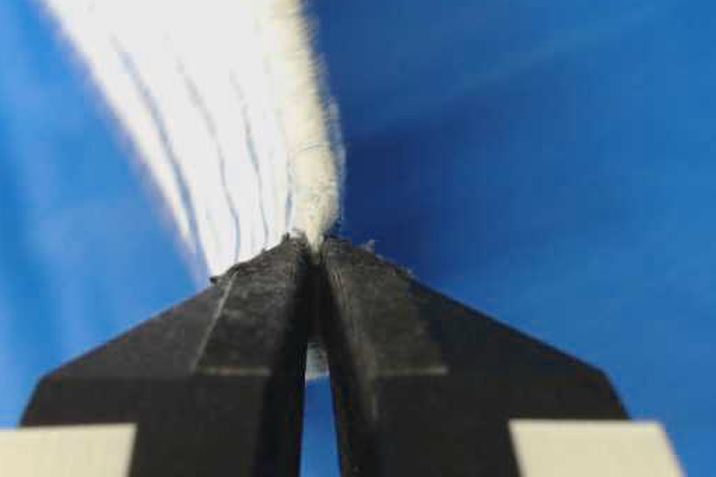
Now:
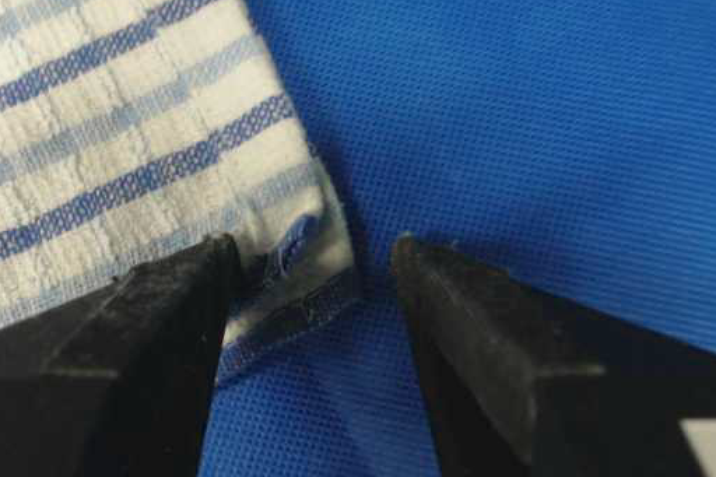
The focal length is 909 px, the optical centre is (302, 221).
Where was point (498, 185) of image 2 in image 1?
out of view
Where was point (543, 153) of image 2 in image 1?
out of view
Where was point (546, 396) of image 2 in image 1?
on the gripper
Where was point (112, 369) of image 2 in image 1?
on the gripper
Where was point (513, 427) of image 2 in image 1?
on the gripper
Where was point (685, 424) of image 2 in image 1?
on the gripper
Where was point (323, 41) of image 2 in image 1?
out of view
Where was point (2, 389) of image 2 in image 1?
on the gripper
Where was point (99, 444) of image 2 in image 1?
on the gripper
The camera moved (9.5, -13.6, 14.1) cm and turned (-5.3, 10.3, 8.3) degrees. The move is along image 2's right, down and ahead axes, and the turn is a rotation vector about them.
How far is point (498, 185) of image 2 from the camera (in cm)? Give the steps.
Match in image 1: out of view, so can't triangulate
Depth by eye ≈ 18.1 cm
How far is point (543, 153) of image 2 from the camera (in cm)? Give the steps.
Match in image 1: out of view, so can't triangulate
Depth by eye ≈ 18.1 cm
